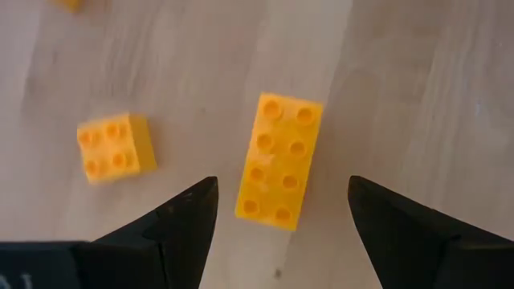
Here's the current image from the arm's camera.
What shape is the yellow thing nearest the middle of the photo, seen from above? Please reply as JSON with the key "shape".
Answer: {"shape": "rectangle"}
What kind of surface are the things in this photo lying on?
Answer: A wooden-looking surface
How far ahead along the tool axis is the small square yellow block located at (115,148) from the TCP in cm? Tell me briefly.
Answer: It's 4.6 cm.
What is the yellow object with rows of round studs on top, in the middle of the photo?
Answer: A toy building brick
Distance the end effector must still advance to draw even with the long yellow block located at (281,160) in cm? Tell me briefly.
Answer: Close to 3.2 cm.
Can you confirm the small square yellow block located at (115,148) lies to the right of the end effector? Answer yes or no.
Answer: no
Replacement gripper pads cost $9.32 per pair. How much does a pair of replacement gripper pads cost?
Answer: A pair of replacement gripper pads costs $9.32.
